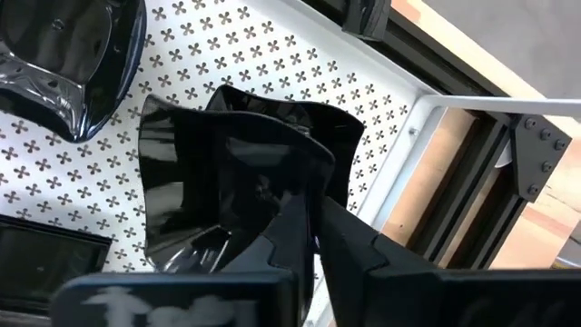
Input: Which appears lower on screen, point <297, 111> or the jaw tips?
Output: the jaw tips
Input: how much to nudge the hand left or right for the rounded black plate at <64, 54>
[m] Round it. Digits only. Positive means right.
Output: -0.12
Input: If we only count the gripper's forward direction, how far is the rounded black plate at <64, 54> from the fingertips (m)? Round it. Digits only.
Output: 0.05
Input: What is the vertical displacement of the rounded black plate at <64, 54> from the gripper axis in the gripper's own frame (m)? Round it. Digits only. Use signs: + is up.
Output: 0.05
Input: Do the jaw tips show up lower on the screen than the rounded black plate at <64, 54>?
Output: yes
